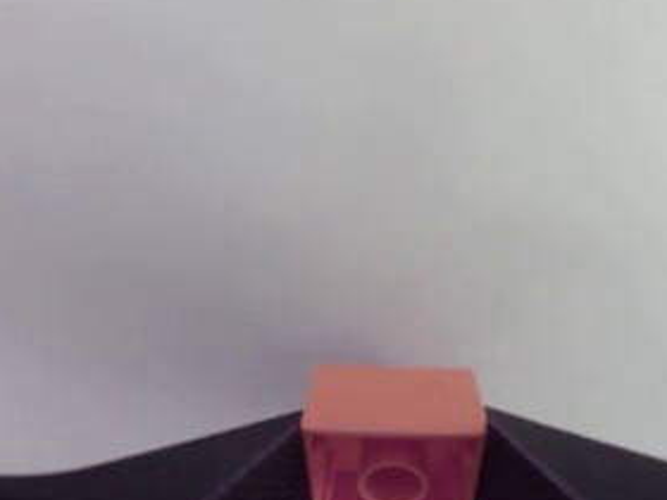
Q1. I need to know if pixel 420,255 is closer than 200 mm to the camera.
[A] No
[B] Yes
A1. [B]

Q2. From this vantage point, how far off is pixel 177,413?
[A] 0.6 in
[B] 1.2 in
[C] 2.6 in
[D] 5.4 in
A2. [D]

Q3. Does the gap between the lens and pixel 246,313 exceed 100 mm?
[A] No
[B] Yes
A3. [B]

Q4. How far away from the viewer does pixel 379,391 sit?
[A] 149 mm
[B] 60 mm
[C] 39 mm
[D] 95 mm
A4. [D]

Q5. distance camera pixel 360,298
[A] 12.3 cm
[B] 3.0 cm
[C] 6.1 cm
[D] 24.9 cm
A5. [A]

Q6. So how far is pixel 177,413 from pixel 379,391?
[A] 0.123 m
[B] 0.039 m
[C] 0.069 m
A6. [C]

